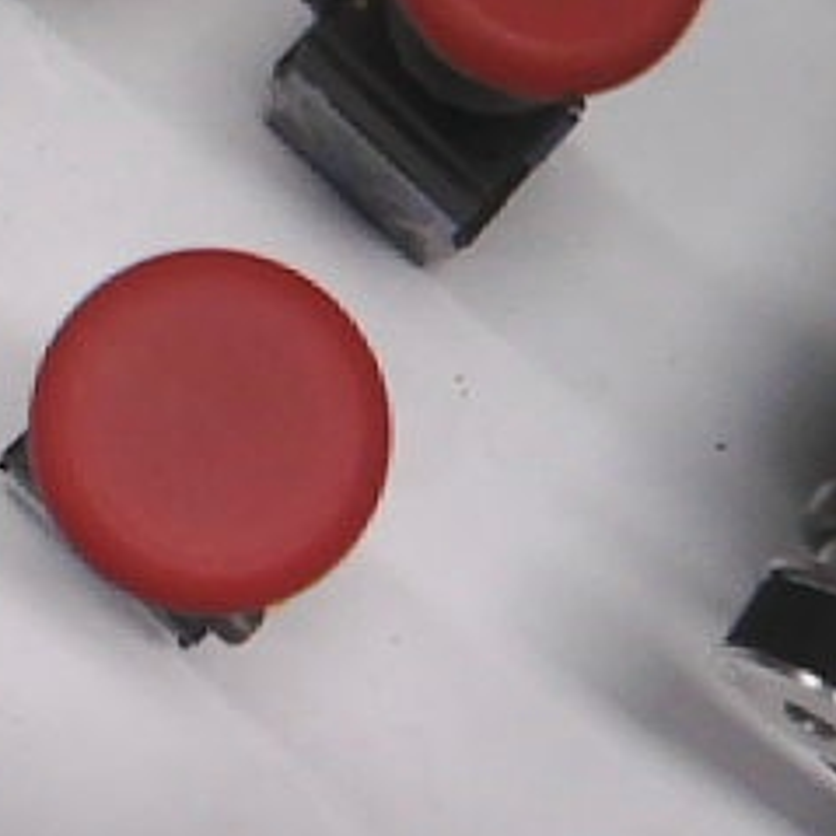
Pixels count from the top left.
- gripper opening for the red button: 38 mm
